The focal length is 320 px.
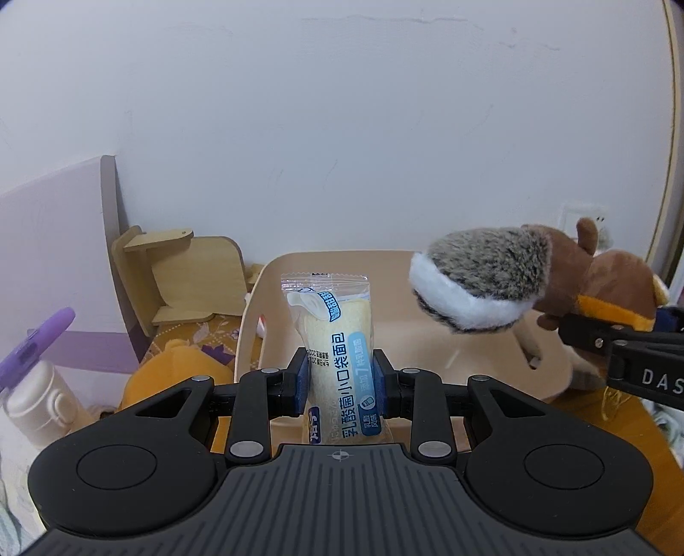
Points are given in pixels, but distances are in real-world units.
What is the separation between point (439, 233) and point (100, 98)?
630mm

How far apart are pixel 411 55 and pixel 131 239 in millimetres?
514

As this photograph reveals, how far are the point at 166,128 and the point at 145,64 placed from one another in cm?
12.4

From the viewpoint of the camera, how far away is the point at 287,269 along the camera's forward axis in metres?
0.350

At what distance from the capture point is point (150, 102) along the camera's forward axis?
1.222ft

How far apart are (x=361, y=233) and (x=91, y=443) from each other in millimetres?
481

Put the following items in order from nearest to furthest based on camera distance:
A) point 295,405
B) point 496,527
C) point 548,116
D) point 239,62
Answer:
point 496,527 → point 295,405 → point 239,62 → point 548,116

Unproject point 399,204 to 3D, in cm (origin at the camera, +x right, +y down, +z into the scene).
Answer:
(9.3, -12.7, 48.5)

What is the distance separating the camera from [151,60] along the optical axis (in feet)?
1.103

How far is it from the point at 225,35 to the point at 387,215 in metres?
0.381

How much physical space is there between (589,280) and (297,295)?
0.528 feet

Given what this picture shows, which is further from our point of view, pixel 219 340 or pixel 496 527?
pixel 219 340

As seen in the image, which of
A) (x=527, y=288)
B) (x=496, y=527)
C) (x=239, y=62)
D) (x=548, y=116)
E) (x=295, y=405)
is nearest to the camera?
(x=496, y=527)

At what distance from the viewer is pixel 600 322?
0.427 feet

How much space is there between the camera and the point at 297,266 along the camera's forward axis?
35.2 centimetres

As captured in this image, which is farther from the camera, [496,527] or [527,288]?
[527,288]

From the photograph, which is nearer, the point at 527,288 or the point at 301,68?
the point at 527,288

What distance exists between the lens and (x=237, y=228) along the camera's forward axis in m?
0.490

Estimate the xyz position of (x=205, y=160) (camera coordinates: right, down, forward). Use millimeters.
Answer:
(-203, -190, 431)

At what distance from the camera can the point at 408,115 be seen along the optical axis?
41.5cm

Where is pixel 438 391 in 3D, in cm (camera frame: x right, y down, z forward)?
(2.9, 3.1, 8.8)

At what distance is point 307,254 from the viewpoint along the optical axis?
34.8cm

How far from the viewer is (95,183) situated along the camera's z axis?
378 mm
